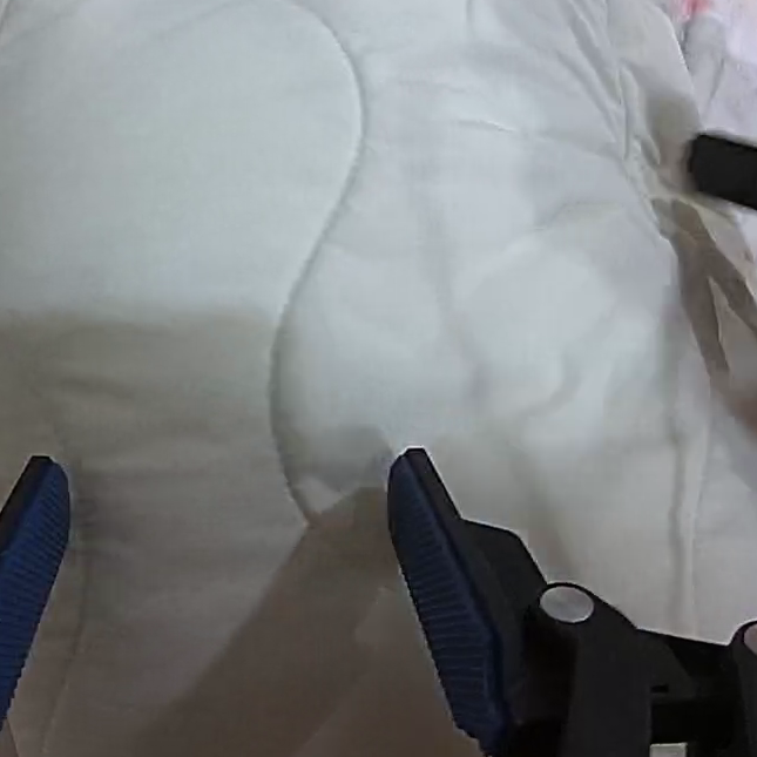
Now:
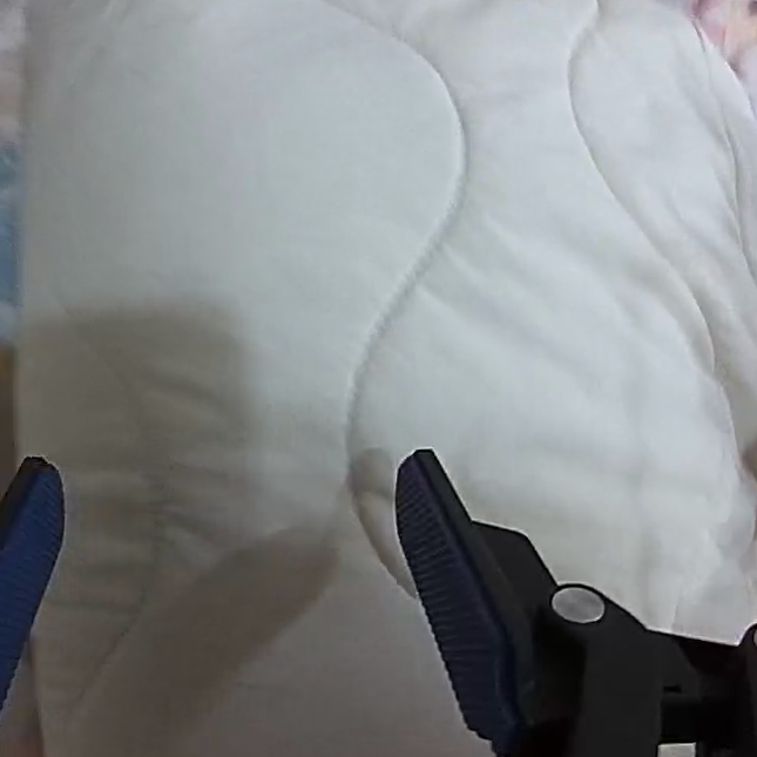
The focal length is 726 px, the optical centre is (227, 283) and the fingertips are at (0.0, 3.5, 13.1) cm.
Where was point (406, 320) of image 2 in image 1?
[319, 285]
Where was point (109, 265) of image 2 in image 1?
[11, 273]
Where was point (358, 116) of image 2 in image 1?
[251, 95]
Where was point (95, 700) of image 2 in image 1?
[58, 736]
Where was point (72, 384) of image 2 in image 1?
out of view
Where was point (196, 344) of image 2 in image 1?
[103, 339]
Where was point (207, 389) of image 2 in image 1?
[119, 384]
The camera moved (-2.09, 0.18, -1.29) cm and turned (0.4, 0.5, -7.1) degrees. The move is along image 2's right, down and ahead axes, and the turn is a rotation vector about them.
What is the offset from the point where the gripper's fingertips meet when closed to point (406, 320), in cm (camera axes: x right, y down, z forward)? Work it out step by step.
Same point in image 1: (319, 285)
Lens distortion: small
With the camera's turn undone = (319, 285) rotated by (-0.4, -0.5, 7.1) degrees = (311, 301)
Parallax in x = 311 - 406 = -95 px
Pixels from centre = 311 - 227 = 84 px
Depth = (focal length * move right - pixels from centre * move ahead) / parallax = (726 * (-2.09) - 84 * (-1.29)) / (-95) = (-1517.34 - (-108.36)) / (-95) = -1408.98 / (-95) = 14.8 cm
Right of the camera = (x - centre x) * depth / focal length = (406 - 227) * 14.8 / 726 = 3.6 cm
Down from the camera = (y - centre y) * depth / focal length = (320 - 283) * 14.8 / 726 = 0.8 cm
From the fingertips = (right, down, depth) - fingertips = (3.6, 0.8, 14.8) - (0.0, 3.5, 13.1) = (3.6, -2.7, 1.7) cm
If I closed now, would that point be between the fingertips? no
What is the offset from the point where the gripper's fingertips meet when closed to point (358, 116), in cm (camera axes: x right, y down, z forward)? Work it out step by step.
Same point in image 1: (251, 95)
Lens distortion: small
With the camera's turn undone = (251, 95) rotated by (-0.4, -0.5, 7.1) degrees = (267, 104)
Parallax in x = 267 - 358 = -91 px
Pixels from centre = 267 - 227 = 40 px
Depth = (focal length * move right - pixels from centre * move ahead) / parallax = (726 * (-2.09) - 40 * (-1.29)) / (-91) = (-1517.34 - (-51.6)) / (-91) = -1465.74 / (-91) = 16.1 cm
Right of the camera = (x - centre x) * depth / focal length = (358 - 227) * 16.1 / 726 = 2.9 cm
Down from the camera = (y - centre y) * depth / focal length = (116 - 283) * 16.1 / 726 = -3.7 cm
From the fingertips = (right, down, depth) - fingertips = (2.9, -3.7, 16.1) - (0.0, 3.5, 13.1) = (2.9, -7.2, 3.0) cm
If I closed now, would that point be between the fingertips? no
